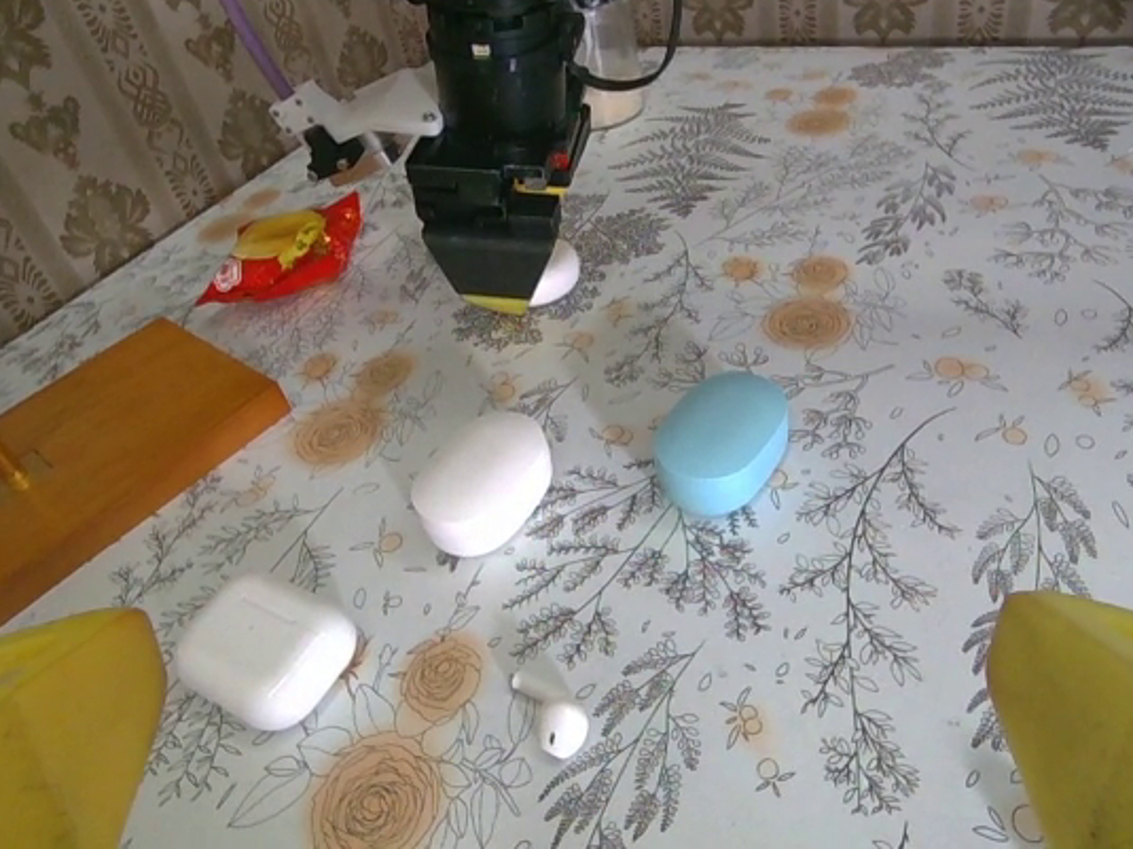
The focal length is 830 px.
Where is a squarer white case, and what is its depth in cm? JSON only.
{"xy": [265, 648], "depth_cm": 26.5}
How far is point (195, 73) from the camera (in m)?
0.603
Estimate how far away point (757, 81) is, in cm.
61.0
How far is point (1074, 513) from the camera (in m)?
0.273
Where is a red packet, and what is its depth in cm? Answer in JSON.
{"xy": [289, 248], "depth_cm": 47.5}
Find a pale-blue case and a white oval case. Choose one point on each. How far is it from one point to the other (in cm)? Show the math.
Pale-blue case: pixel (721, 439), depth ≈ 29.5 cm
White oval case: pixel (483, 479), depth ≈ 30.0 cm
Offset across the image ≈ 8.6 cm
Depth offset = 30.0 − 29.5 = 0.5 cm
Distance = √(offset across the image² + depth offset²) = √(8.6² + 0.5²) = 8.6 cm
